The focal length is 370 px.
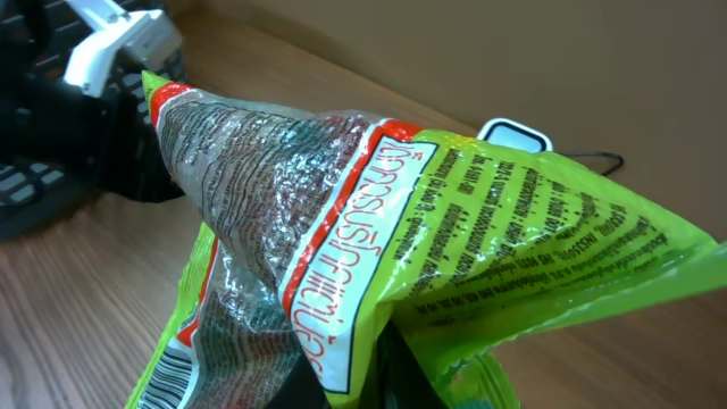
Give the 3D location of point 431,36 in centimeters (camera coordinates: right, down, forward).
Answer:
(10.6, -24.9, 54.9)

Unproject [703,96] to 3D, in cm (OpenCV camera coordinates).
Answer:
(36.5, -11.4, 38.8)

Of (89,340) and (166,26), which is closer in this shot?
(166,26)

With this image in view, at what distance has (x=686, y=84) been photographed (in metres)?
0.390

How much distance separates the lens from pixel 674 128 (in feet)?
1.393

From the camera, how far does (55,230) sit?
0.475m

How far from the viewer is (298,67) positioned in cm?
69.9

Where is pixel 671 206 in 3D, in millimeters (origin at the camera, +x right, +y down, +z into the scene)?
(416, 4, 487)

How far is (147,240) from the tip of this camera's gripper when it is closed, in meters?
0.459

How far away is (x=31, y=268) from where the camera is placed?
44.1 cm

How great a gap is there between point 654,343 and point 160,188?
1.632 ft

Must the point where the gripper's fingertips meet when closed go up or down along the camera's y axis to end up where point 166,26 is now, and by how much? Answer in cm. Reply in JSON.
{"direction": "up", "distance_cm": 16.8}

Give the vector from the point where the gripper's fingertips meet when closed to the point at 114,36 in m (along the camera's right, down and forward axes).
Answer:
(-0.168, -0.149, 0.155)

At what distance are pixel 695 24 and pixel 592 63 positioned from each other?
0.093 metres

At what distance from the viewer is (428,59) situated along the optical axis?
577mm

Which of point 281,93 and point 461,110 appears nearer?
point 461,110

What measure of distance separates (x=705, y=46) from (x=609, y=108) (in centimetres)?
10.6

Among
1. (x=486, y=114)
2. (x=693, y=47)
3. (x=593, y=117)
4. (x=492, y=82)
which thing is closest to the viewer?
(x=693, y=47)

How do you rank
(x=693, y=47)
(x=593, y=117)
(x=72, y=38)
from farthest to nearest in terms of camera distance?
(x=593, y=117), (x=72, y=38), (x=693, y=47)

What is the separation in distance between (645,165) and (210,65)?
728 mm

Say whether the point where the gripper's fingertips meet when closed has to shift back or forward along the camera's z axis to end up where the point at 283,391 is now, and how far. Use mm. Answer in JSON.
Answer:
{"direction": "back", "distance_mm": 35}

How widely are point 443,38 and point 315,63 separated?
0.270m

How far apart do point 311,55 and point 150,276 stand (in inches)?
19.67

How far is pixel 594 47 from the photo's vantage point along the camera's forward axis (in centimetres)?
42.2

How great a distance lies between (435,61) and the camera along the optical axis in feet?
1.880

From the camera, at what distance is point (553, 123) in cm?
51.5
